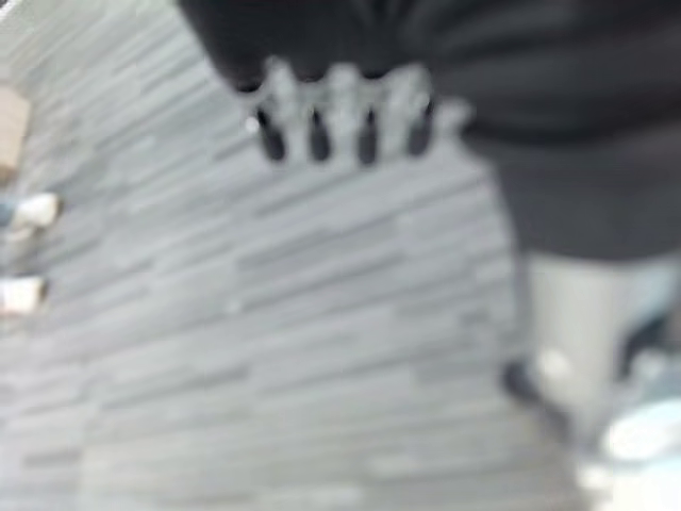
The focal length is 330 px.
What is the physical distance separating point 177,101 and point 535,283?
3.749 feet

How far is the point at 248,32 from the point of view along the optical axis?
0.08 m

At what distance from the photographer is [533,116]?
0.10 m

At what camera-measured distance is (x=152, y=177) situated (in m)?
0.91

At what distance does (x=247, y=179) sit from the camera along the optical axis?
77.4 centimetres

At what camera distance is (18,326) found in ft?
3.06

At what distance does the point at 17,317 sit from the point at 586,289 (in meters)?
1.33

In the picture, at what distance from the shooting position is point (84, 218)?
970mm

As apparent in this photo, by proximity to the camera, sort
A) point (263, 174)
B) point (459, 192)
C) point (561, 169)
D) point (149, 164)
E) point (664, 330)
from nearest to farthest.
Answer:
1. point (561, 169)
2. point (664, 330)
3. point (459, 192)
4. point (263, 174)
5. point (149, 164)

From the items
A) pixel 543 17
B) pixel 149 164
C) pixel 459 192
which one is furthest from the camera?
pixel 149 164

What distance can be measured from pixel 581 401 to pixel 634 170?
15.6 cm

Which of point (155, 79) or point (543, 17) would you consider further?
point (155, 79)

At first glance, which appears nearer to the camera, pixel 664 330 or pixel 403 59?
pixel 403 59

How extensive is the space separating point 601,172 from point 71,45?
6.805 feet

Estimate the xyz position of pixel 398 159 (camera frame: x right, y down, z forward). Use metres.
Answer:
(0.095, -0.218, 0.625)

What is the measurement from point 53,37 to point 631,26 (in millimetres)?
2344

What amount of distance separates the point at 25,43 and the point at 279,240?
7.281 ft

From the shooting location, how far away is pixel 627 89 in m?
0.09

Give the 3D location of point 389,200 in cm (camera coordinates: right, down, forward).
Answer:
(7.6, -13.6, 60.6)

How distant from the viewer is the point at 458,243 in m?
0.53

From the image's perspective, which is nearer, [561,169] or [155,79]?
[561,169]

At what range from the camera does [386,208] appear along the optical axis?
23.74 inches

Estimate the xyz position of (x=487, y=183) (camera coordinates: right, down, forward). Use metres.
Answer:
(0.228, -0.149, 0.544)
